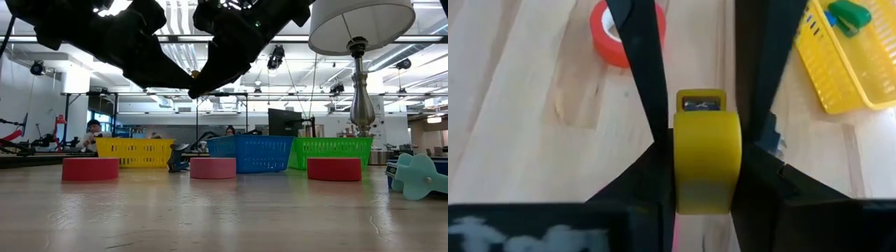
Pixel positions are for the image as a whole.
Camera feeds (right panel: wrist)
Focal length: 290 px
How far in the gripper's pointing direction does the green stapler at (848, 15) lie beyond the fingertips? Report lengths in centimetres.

19.9 centimetres

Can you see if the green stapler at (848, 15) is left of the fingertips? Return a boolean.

false

